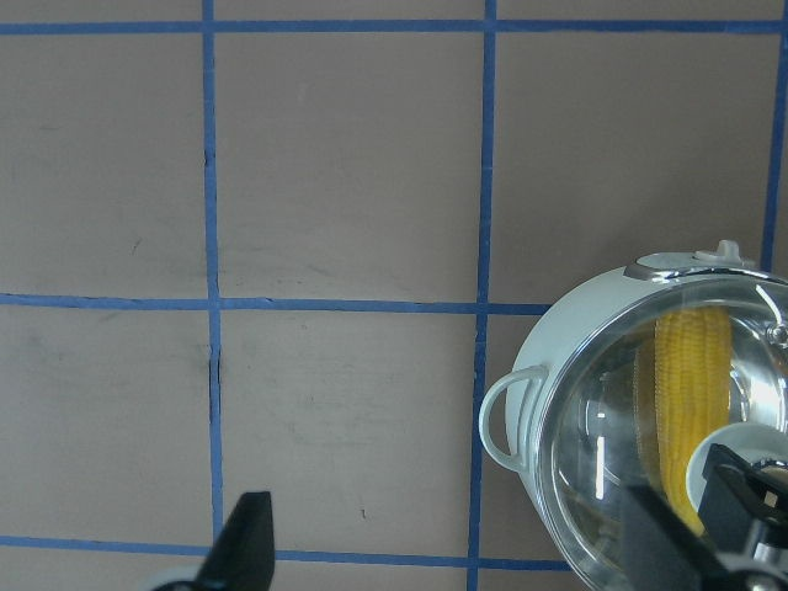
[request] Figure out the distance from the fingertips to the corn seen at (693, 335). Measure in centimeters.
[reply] Approximately 31.3 centimetres
